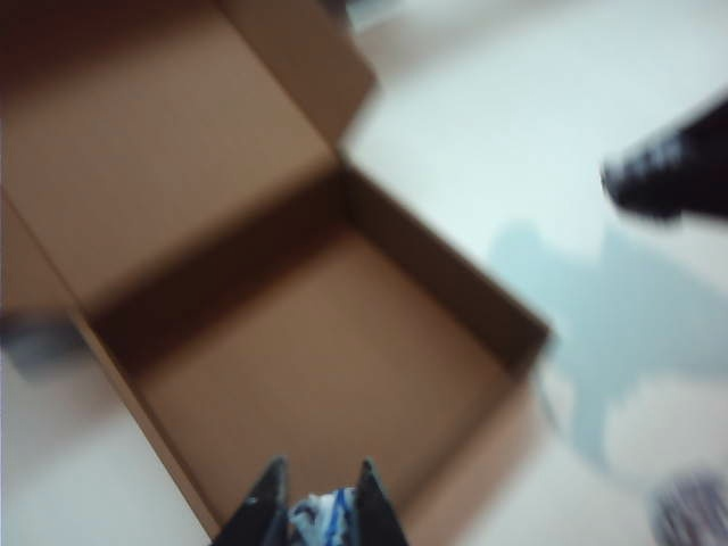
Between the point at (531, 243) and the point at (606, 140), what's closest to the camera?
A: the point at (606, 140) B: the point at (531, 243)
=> B
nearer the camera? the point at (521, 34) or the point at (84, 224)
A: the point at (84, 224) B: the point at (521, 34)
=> A
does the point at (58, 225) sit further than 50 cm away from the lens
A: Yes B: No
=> B
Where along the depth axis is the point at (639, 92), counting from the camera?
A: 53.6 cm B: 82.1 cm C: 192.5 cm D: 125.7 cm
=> A
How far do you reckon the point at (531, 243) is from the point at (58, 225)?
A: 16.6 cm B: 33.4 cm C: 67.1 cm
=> B
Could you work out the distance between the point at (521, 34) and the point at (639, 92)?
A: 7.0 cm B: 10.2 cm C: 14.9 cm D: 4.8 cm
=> C
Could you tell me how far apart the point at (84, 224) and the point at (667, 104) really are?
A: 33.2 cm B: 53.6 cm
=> B
